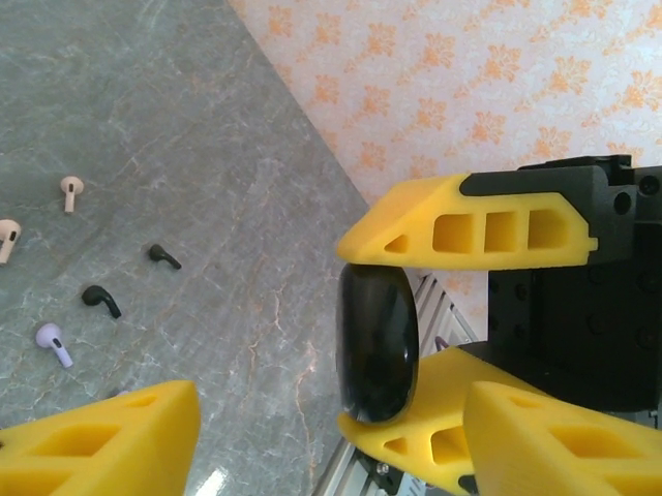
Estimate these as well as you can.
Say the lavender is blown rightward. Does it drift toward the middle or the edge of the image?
the middle

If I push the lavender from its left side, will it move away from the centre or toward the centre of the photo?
toward the centre

